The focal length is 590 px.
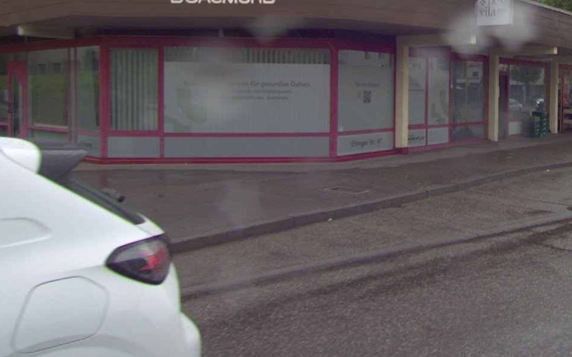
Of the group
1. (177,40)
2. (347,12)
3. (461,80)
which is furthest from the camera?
(461,80)

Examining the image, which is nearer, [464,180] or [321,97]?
[464,180]

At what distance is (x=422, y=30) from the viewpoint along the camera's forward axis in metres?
13.6

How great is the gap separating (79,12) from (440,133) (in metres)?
9.68

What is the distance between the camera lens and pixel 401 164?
12.3 m

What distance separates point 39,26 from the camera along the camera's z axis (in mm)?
13655

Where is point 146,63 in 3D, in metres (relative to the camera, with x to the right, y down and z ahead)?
(-3.12, -2.50, 13.78)

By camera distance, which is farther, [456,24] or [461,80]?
[461,80]

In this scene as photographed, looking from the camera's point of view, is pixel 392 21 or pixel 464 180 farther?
pixel 392 21

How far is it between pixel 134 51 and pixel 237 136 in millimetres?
2926

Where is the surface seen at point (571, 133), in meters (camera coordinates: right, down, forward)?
(10.66, -1.54, 21.08)

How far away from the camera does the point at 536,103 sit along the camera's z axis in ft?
69.2

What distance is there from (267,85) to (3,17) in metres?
6.08

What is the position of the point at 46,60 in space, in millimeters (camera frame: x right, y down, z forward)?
(-6005, -2922, 15761)

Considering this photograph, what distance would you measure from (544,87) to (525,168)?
11027mm

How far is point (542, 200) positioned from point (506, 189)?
94cm

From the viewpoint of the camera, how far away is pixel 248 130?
44.2ft

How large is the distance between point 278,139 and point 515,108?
10.5m

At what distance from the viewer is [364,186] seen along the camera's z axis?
9.58 m

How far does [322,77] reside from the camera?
13263mm

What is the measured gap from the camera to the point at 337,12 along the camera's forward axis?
38.7ft

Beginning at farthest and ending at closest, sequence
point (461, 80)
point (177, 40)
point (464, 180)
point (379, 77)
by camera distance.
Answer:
point (461, 80), point (379, 77), point (177, 40), point (464, 180)

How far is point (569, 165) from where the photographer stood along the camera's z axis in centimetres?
1307
